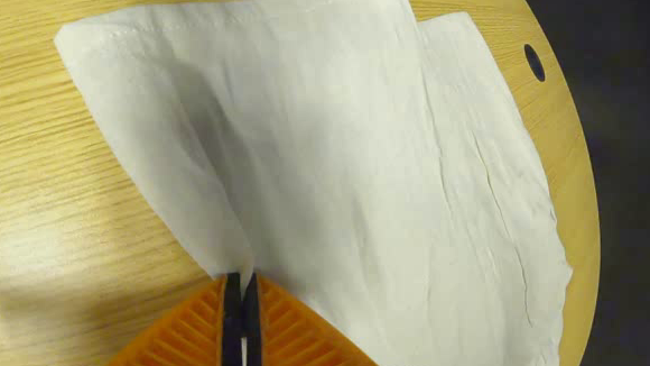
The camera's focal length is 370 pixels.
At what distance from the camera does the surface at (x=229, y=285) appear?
0.138 m
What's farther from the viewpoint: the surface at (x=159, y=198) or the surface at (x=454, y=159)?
The surface at (x=454, y=159)
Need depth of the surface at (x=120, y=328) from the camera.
0.127 m
